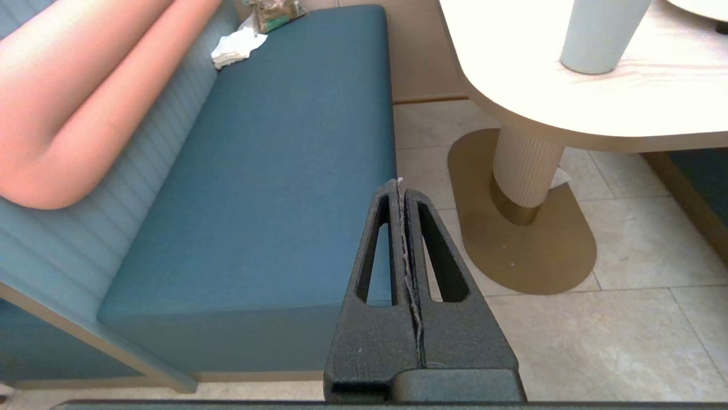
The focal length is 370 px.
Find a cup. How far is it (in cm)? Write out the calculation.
Location: (605, 20)
Edge pixels: (569, 25), (630, 40)
Size in pixels = √((630 − 569)² + (40 − 25)²) = 63 px
Physical size ≈ 6.3 cm
Distance from the camera = focal length × physical size ÷ size in pixels = 370 × 6.3 ÷ 63 = 37.0 cm
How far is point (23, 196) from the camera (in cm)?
46.7
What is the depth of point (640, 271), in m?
1.094
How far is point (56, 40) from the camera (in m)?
0.542
